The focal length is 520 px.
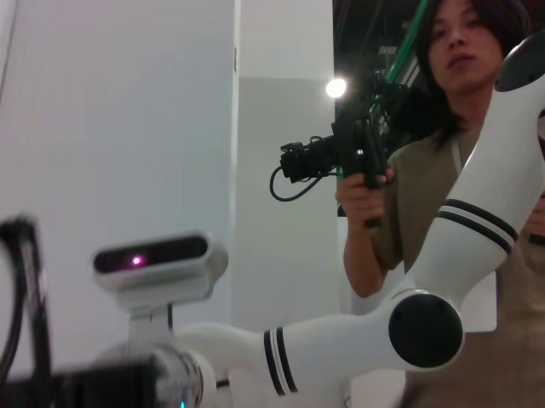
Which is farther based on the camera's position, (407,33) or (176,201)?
(407,33)

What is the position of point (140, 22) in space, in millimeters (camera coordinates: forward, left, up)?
(894, 215, 315)

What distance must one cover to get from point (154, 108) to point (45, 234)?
0.258 meters

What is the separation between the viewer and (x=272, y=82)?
2020 mm

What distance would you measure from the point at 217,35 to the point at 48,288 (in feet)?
1.611

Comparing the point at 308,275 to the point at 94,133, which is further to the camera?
the point at 308,275

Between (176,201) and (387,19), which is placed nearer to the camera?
(176,201)

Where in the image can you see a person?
[444, 144]

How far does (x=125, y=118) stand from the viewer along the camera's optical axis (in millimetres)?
838

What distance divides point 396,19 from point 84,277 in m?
4.118

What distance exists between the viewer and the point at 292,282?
1.767m

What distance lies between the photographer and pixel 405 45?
13.738 feet

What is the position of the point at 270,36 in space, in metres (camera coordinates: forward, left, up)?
(2.081, -0.014, 0.679)

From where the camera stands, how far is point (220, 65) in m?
0.874

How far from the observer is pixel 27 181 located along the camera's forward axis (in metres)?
0.800

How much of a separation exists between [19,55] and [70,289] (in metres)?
0.406

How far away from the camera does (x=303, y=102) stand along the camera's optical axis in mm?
2001

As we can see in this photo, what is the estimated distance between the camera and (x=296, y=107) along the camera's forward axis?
1994 mm
